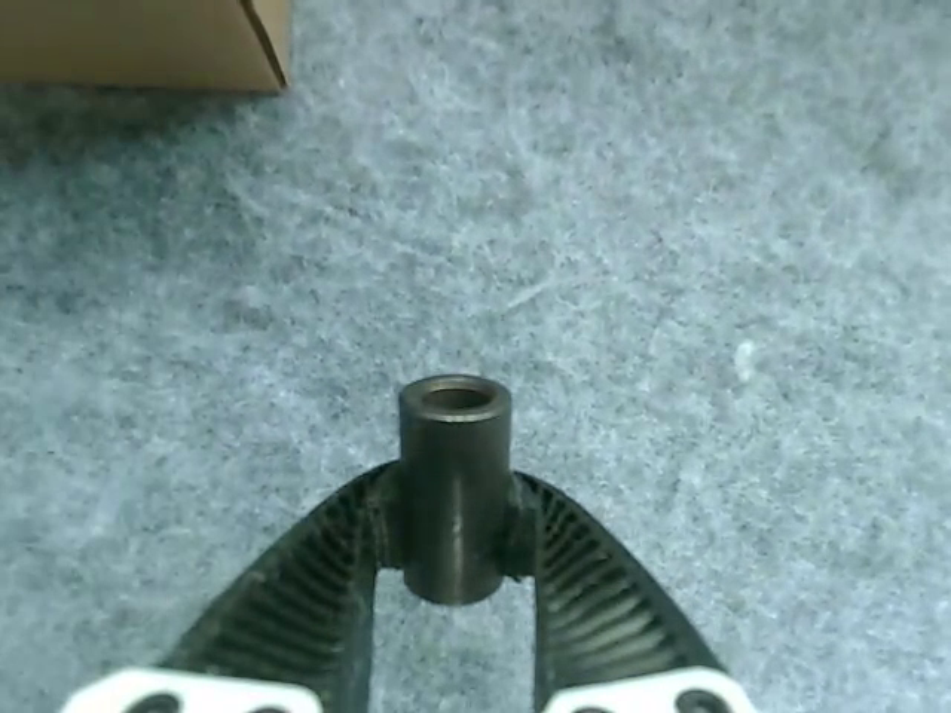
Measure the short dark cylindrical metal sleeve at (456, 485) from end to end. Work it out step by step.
Actual size ~ 3.8 cm
Edges: (456, 376), (456, 603)
Apparent size = 603 - 376 = 227 px
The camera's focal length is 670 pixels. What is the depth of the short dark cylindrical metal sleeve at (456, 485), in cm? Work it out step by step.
Distance from the camera = focal length * actual size / apparent size = 670 * 3.8 / 227 = 11.2 cm
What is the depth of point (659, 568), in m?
0.16
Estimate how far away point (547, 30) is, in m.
0.16
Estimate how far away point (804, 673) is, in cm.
15.7
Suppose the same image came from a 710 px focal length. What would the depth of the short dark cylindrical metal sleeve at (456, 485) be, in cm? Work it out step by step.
Distance from the camera = focal length * actual size / apparent size = 710 * 3.8 / 227 = 11.9 cm
